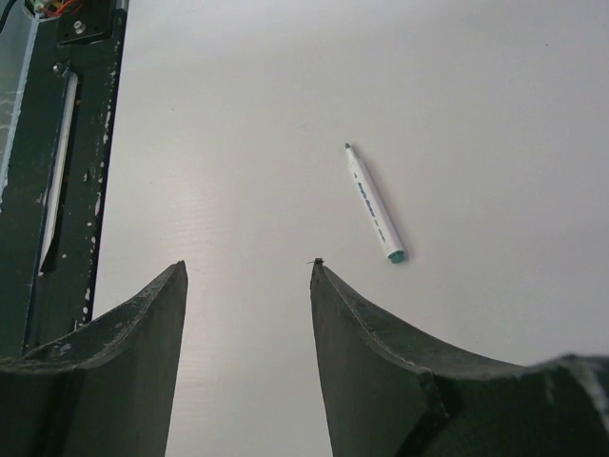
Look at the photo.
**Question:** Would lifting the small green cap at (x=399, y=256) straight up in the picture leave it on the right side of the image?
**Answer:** Yes.

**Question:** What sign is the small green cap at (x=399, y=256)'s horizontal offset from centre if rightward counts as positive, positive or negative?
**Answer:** Positive.

